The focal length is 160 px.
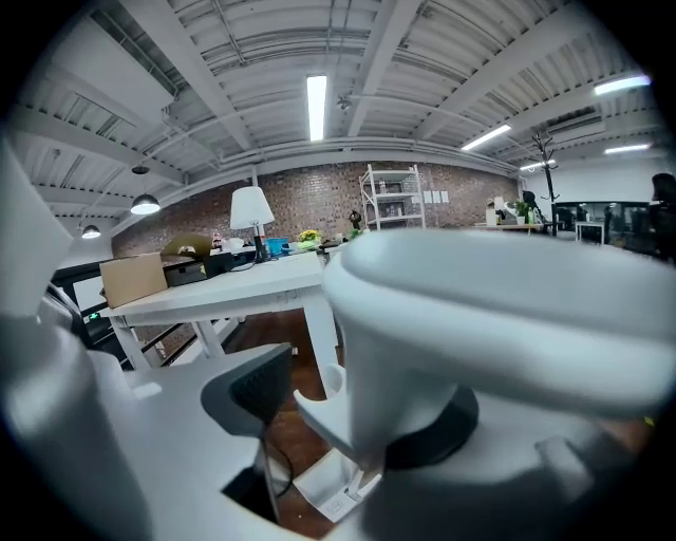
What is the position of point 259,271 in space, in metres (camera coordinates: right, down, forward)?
(-0.225, 0.012, 0.459)

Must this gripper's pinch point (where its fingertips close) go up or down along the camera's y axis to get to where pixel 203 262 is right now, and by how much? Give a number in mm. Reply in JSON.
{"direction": "up", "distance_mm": 69}

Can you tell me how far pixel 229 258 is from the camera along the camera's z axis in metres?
0.668

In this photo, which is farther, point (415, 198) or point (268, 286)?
point (415, 198)

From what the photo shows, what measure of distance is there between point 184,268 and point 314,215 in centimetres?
288.5

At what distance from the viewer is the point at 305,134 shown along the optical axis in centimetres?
262.6

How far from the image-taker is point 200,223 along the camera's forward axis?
9.402 feet

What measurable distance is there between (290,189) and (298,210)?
18.40 inches

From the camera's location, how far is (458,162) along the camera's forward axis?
3.141 metres

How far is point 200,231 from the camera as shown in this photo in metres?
2.892

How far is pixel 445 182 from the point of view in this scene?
3.269 metres

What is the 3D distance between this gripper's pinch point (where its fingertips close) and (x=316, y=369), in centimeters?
107.1

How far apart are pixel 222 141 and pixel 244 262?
2.902m

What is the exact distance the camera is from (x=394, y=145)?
8.806ft

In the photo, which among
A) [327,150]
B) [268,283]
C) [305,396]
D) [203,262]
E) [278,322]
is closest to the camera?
[268,283]

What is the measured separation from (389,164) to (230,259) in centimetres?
372.8

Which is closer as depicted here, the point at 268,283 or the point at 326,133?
the point at 268,283

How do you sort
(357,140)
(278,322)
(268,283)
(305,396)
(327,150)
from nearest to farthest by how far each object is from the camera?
(268,283) < (305,396) < (278,322) < (357,140) < (327,150)

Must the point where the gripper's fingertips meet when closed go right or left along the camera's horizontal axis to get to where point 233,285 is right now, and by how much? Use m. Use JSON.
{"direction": "left", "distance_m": 0.196}

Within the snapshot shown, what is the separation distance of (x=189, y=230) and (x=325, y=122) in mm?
3657

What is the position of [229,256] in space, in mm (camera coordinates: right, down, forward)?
(-486, -51, 672)

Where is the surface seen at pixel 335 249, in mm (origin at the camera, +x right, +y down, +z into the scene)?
(12, -109, 996)

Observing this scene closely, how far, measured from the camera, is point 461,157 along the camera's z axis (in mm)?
3106

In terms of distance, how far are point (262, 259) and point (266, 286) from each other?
519 mm

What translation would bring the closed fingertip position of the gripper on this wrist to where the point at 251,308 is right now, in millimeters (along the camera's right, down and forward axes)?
(-163, 32, 200)

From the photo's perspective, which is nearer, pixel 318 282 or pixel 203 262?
pixel 318 282

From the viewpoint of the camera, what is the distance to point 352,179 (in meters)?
3.074
